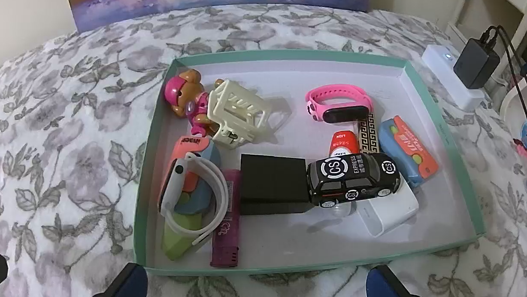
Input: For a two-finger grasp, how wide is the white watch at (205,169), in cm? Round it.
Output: About 5 centimetres.
